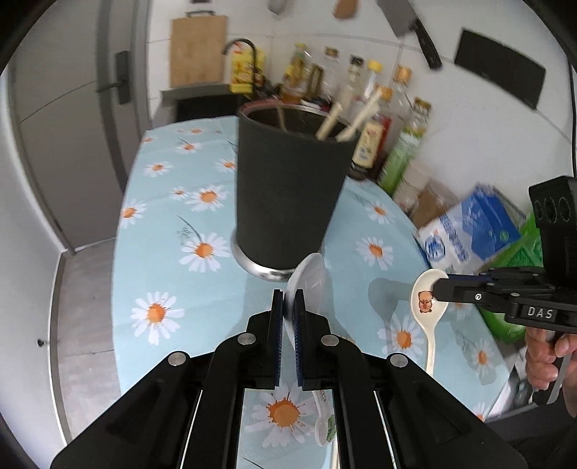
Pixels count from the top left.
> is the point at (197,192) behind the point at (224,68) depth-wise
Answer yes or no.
No
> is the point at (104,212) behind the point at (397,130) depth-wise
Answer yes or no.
Yes
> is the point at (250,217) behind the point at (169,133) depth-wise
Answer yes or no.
No
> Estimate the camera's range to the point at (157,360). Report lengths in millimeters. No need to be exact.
Roughly 164 mm
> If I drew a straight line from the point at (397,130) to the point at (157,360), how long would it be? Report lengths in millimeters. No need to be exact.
Roughly 510 mm
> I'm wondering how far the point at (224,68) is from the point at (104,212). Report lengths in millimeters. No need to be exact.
Roughly 1110 mm
